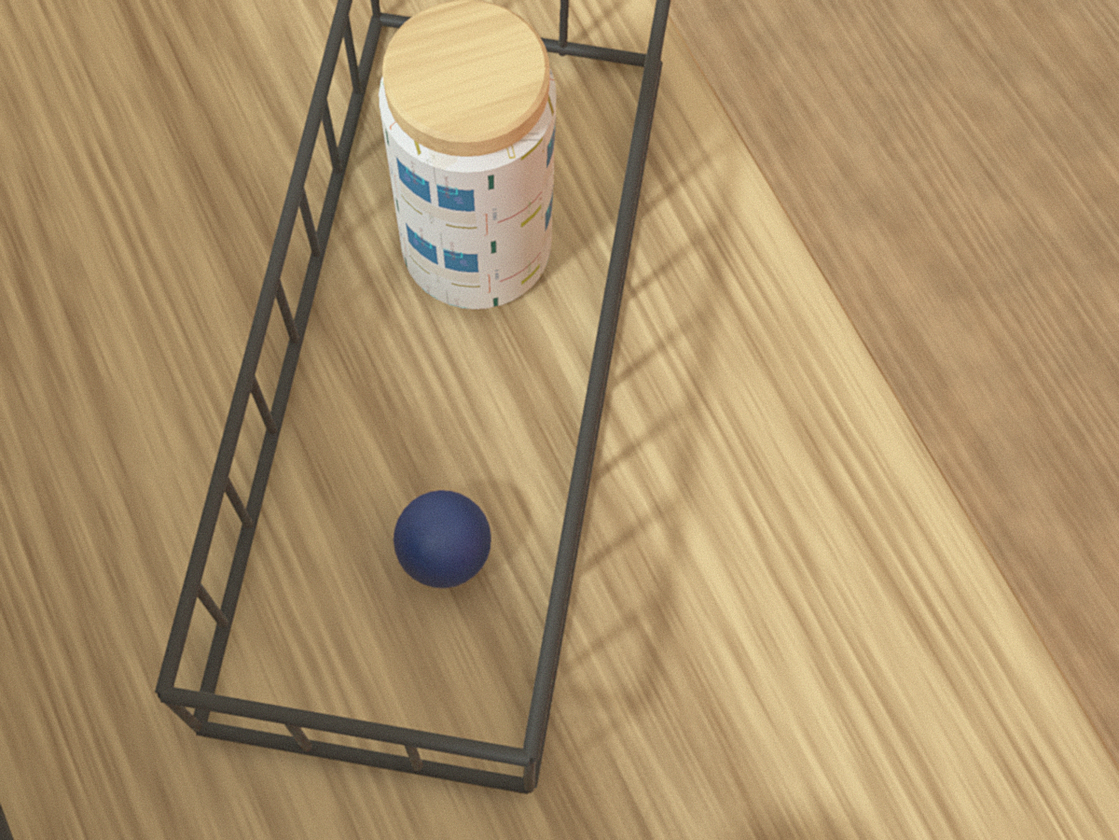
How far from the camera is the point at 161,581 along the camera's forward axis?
0.713 metres

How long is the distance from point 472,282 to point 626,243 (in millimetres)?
81

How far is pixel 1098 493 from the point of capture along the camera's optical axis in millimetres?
1630

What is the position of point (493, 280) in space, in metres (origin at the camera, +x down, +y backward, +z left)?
(-0.064, -0.733, 0.030)

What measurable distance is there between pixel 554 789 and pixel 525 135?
27.4 centimetres

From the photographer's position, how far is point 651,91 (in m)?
0.718

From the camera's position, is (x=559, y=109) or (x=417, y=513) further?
(x=559, y=109)

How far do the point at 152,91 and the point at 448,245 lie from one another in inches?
8.13

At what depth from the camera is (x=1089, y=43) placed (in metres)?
1.826

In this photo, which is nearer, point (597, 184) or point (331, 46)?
point (331, 46)

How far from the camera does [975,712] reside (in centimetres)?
70.0

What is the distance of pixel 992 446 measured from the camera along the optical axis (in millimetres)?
1646

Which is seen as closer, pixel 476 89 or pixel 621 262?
pixel 476 89

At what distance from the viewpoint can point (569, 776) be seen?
0.686 m

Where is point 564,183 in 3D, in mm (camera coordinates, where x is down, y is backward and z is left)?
(-116, -790, -3)

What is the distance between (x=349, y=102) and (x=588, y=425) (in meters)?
0.247

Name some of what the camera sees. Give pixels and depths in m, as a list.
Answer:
- ball (442, 539): 0.679 m

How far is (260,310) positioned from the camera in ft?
2.215
